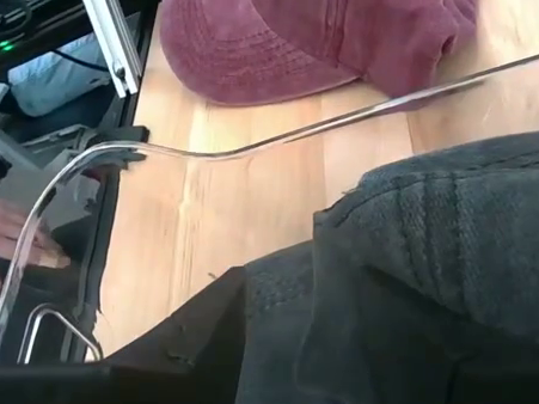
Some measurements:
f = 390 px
Input: Should the hand be moved left or right to match up with the cloth at (392, 298)?
Output: Right
Input: Depth of the cloth at (392, 298) from the viewer? Round it.
Output: 3 inches
